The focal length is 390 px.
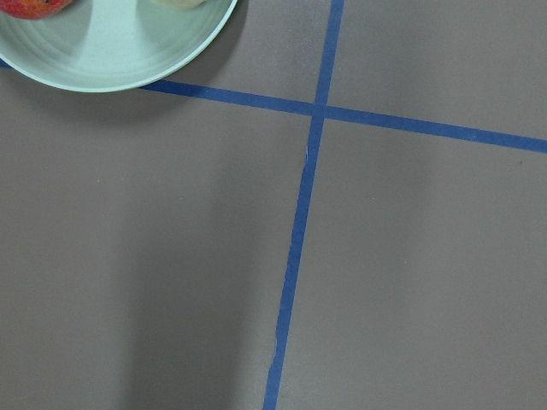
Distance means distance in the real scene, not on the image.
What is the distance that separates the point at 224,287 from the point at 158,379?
90 millimetres

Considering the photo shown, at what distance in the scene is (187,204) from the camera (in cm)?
31.8

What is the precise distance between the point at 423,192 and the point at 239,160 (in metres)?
0.149

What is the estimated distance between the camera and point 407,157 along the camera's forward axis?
12.43 inches

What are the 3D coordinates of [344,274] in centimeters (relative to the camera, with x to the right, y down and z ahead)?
(5.6, 5.7, 31.4)

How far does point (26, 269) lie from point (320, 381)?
0.828 ft

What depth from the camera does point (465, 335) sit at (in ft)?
1.021

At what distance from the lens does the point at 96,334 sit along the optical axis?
31.5 cm

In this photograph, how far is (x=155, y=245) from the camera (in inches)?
12.48

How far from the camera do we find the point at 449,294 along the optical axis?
0.312m

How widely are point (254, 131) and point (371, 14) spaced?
0.442 feet

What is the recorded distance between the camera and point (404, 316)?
312 mm

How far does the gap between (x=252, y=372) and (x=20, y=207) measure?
0.229 meters

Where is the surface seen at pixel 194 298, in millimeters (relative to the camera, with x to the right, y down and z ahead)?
(-63, 76, 315)

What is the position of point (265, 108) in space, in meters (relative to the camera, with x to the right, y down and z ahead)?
(-0.007, -0.077, 0.319)

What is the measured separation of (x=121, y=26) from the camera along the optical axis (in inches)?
12.46

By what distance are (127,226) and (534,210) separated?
1.068 ft

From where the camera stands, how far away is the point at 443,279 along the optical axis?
0.313 meters
